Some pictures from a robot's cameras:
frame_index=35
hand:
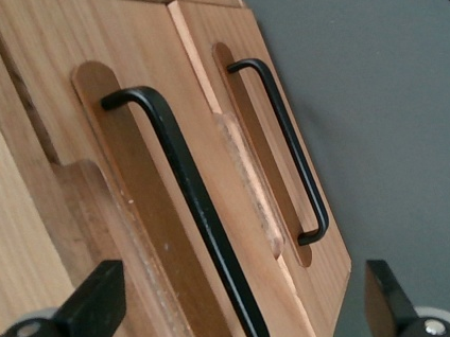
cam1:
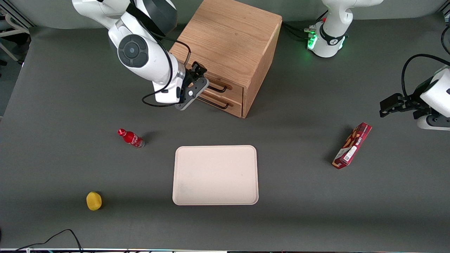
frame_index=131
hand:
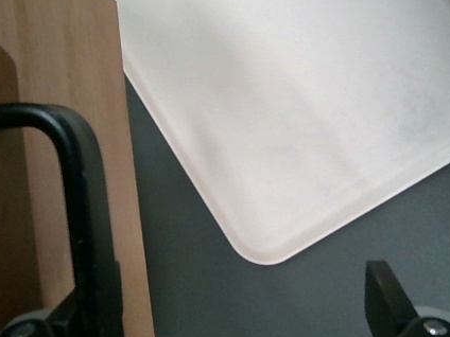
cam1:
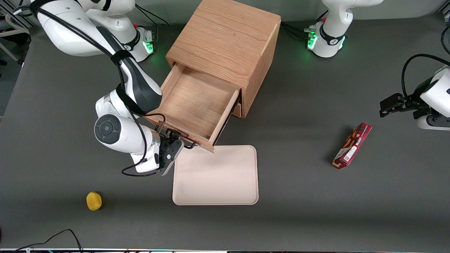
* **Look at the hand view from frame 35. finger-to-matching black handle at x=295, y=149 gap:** 19.5 centimeters
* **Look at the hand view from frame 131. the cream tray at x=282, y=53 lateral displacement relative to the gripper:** Right by 2.3 centimeters
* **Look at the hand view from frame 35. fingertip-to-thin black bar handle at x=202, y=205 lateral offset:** Left by 2.3 centimeters
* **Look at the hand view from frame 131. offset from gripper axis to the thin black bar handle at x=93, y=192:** Left by 3.8 centimeters, up by 4.1 centimeters
